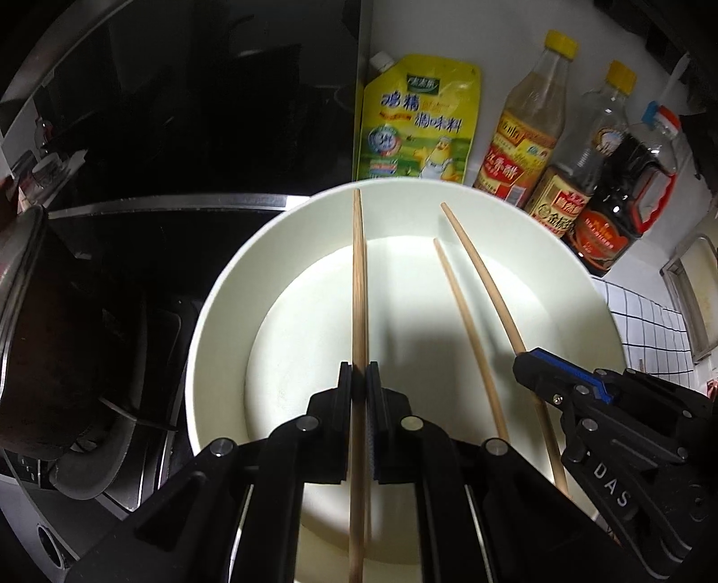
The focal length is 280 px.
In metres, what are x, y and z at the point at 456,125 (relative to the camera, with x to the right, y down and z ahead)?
(0.105, -0.188, 0.237)

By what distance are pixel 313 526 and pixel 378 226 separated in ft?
0.745

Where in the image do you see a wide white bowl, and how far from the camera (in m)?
(579, 305), 0.174 m

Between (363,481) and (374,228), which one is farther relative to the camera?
(374,228)

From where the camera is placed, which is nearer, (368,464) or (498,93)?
(368,464)

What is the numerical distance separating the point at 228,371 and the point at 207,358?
0.024m

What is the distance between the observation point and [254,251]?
0.161m

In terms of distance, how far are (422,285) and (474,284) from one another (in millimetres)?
48

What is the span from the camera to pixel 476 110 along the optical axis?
0.222 m

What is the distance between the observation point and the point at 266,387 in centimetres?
16.9

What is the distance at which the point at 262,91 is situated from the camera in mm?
179

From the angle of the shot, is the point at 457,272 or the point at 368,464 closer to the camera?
the point at 368,464

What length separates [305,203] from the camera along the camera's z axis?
0.578 feet

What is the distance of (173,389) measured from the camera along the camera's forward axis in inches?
6.99

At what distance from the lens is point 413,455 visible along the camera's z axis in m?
0.070

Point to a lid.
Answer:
(10,273)

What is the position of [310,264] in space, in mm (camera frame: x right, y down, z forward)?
(-38, -29, 215)

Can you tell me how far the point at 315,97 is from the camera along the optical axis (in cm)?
18.6

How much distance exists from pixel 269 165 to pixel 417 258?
0.178m
